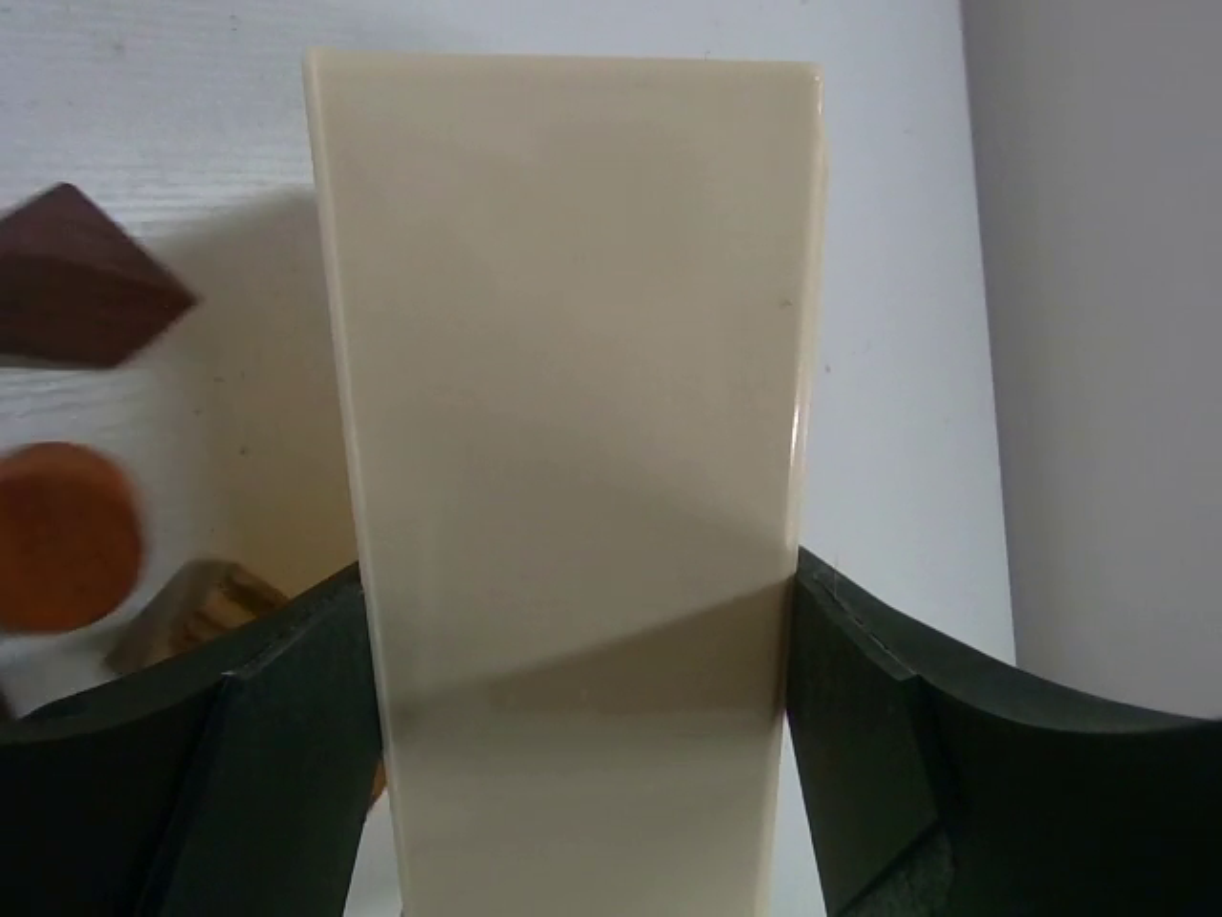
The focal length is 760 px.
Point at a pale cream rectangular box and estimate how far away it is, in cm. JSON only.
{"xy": [573, 363], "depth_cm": 10.1}
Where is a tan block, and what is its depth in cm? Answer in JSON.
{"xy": [201, 604], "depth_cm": 17.0}
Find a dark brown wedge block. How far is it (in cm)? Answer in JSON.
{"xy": [79, 285], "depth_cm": 15.2}
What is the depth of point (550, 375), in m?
0.102
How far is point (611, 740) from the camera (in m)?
0.120
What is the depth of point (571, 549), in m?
0.110
